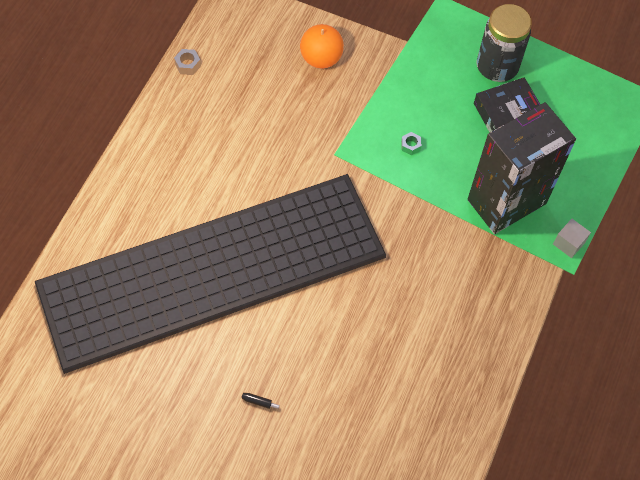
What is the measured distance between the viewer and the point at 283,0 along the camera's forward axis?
1.581 metres

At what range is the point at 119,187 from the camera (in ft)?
4.713

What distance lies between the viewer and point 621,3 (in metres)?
2.548

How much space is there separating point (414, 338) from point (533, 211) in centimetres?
24.7

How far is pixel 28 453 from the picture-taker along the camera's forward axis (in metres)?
1.276

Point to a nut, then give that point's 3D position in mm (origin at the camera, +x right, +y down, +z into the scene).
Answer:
[411,148], at (125, -125, 1457)

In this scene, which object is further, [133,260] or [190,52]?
[190,52]

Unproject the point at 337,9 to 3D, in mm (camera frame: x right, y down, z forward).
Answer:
(41, -545, 2520)

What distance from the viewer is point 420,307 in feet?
4.496

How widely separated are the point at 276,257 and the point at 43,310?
30.2cm

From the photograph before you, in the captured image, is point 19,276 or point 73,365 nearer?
point 73,365

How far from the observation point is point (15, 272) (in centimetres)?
220.5

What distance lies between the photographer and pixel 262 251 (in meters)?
1.381

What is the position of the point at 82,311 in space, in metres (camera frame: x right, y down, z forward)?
(-0.299, 0.090, 1.342)

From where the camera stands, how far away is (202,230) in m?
1.392

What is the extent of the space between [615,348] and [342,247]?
98.5 centimetres

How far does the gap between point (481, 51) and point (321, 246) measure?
0.369m
